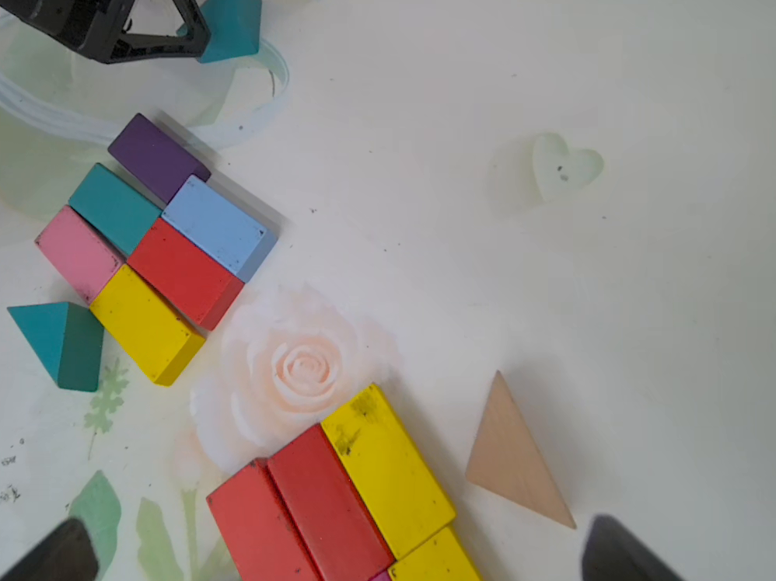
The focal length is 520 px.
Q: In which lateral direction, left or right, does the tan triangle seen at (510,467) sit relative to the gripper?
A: right
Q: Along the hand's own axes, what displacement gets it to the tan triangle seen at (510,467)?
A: right 2.5 inches, down 2.7 inches, forward 3.1 inches
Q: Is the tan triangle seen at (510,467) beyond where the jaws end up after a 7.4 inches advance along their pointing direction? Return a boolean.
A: false
